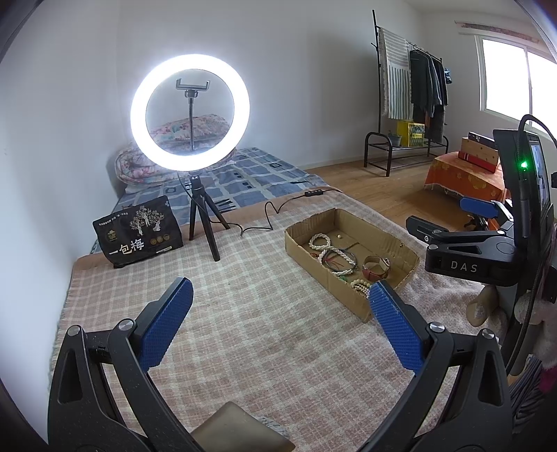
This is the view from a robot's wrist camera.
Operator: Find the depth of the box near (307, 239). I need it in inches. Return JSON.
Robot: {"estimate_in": 20.4}
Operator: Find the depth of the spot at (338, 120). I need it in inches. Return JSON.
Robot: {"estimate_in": 77.1}
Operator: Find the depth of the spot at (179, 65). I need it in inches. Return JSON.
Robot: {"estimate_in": 12.0}
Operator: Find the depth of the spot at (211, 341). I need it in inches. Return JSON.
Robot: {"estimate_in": 12.0}
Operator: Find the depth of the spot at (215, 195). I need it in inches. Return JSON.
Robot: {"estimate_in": 34.8}
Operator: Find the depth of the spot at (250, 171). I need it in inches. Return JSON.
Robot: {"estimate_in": 43.2}
